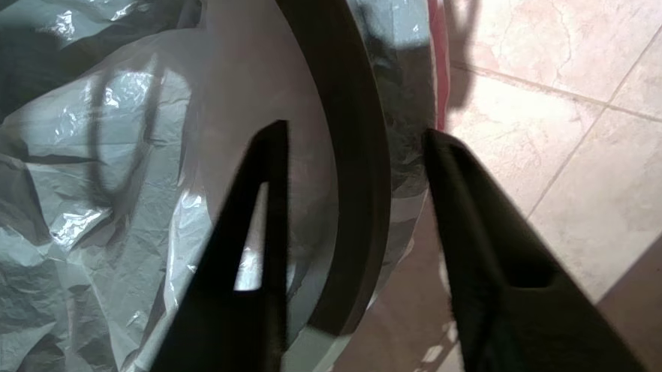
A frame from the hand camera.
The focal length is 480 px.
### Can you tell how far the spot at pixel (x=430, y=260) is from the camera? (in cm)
58

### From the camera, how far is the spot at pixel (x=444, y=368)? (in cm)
71

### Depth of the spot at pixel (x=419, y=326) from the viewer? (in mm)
644

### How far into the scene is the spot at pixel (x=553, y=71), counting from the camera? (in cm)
43

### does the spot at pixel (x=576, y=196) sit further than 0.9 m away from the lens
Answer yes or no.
no

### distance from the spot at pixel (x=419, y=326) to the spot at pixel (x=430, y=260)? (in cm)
12

